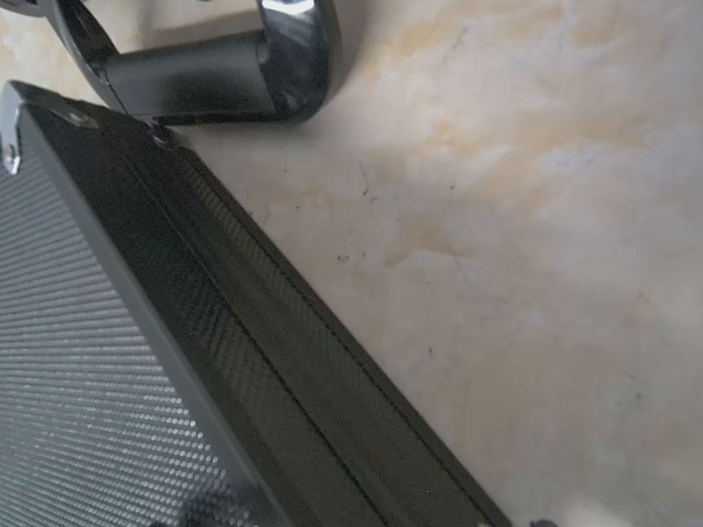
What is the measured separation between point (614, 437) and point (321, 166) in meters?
0.109

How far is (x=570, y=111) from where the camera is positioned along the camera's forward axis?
105 mm

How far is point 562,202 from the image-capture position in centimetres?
10.6

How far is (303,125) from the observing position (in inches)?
5.97

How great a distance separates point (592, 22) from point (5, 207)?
0.183m

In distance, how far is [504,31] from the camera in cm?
11.3

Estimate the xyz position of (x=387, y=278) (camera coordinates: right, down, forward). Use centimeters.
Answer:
(1.1, 0.5, 13.4)

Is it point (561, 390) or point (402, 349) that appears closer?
point (561, 390)

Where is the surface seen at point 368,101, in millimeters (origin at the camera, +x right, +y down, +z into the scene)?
(5, -46, 136)

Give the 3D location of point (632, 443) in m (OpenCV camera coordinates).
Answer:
(0.064, 0.038, 0.098)

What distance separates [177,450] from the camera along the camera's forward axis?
9.7 cm

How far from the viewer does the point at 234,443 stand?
8.6cm

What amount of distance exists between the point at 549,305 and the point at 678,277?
1.04 inches

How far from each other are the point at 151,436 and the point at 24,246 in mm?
83

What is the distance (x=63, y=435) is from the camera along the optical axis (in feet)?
0.424

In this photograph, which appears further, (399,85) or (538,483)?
(399,85)

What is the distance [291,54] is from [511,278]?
8.4 centimetres

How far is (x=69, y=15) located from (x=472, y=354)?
18.3cm

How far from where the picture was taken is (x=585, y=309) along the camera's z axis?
0.339 feet

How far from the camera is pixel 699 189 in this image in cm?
9.1

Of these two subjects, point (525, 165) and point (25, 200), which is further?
point (25, 200)
